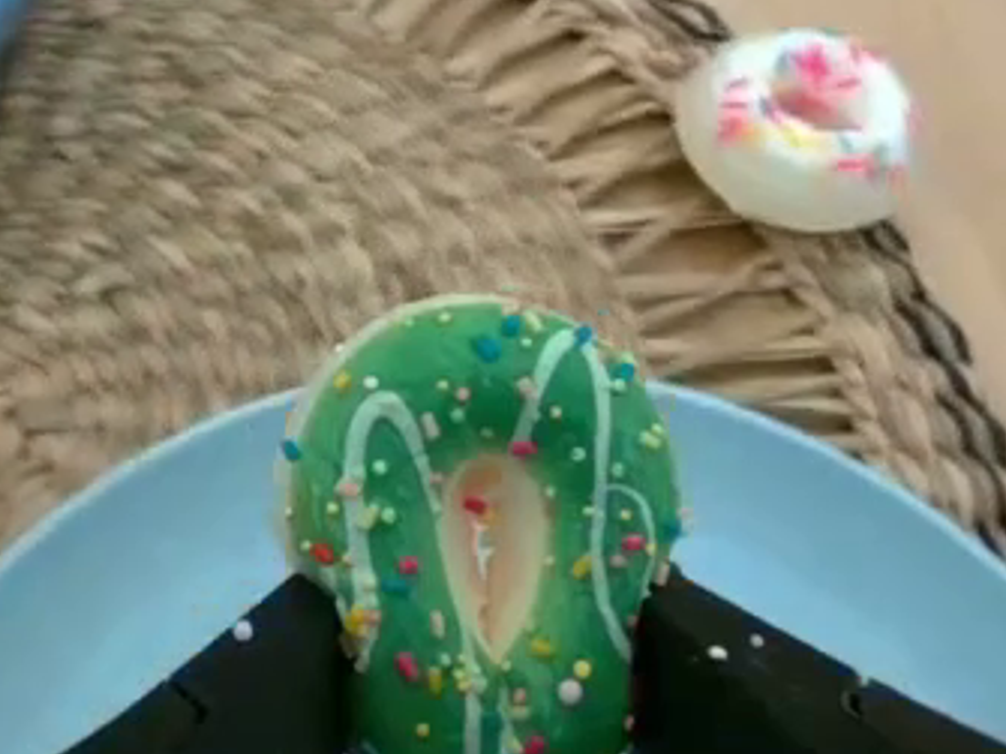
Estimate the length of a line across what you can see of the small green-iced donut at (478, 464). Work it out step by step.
Actual size ≈ 3.4 cm
Edges: (339, 606), (677, 500)
Size in the image = sqrt((677 - 339)^2 + (606 - 500)^2) = 354 px
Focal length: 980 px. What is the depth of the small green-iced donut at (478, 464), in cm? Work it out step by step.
Distance from the camera = focal length * actual size / size in the image = 980 * 3.4 / 354 = 9.4 cm
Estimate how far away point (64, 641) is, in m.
0.134
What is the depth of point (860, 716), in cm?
6.9
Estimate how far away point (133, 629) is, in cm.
13.9
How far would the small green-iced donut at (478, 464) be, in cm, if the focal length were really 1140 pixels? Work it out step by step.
Distance from the camera = focal length * actual size / size in the image = 1140 * 3.4 / 354 = 10.9 cm
